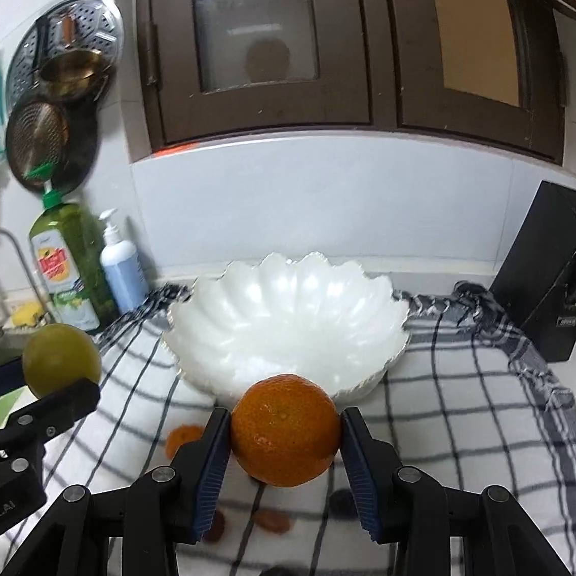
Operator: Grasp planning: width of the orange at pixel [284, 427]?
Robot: Approximately 4.1 cm.
